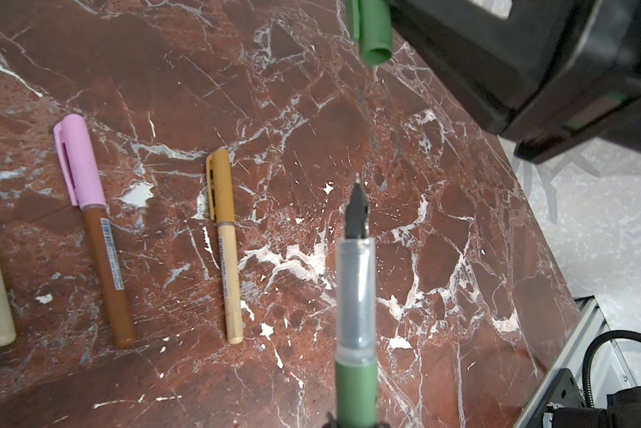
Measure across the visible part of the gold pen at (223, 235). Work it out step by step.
True span ≈ 13.7 cm
Opposite edges: (216, 151), (232, 343)
Span in pixels = √((232 - 216)² + (343 - 151)²) = 193 px
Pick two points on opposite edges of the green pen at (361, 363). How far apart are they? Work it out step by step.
True span ≈ 1.1 cm
Opposite edges: (335, 364), (377, 363)
Span in pixels = √((377 - 335)² + (364 - 363)²) = 42 px
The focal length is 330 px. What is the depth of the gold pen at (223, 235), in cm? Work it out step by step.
Distance = focal length × true span / span in pixels = 330 × 13.7 / 193 = 23.4 cm
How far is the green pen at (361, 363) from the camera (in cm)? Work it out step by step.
Distance = focal length × true span / span in pixels = 330 × 1.1 / 42 = 8.6 cm
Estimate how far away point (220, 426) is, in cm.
21.1
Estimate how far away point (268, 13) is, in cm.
34.5
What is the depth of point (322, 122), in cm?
34.3
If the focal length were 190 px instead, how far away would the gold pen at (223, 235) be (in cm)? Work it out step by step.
Distance = focal length × true span / span in pixels = 190 × 13.7 / 193 = 13.5 cm
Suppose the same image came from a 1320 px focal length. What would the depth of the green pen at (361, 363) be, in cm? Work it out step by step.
Distance = focal length × true span / span in pixels = 1320 × 1.1 / 42 = 34.6 cm
